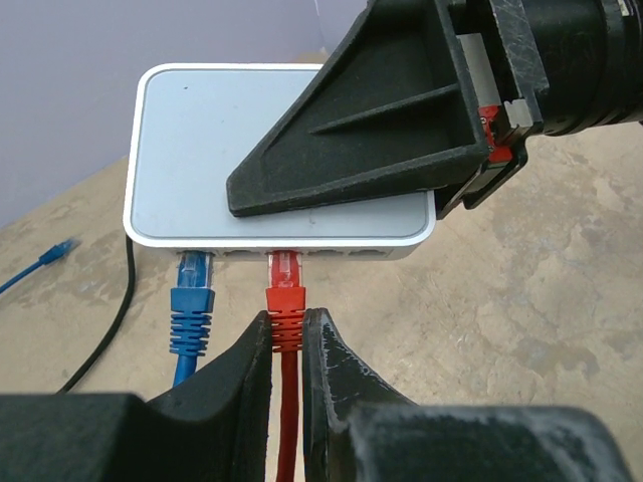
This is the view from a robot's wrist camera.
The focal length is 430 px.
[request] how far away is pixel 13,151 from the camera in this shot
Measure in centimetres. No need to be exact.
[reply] 56 centimetres
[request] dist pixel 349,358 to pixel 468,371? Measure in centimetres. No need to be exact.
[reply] 21 centimetres
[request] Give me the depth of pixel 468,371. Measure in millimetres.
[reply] 283 millimetres
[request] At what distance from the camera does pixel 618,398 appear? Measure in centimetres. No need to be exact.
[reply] 25 centimetres
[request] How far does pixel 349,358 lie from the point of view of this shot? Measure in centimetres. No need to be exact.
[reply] 10 centimetres
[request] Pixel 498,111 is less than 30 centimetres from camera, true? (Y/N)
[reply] Y
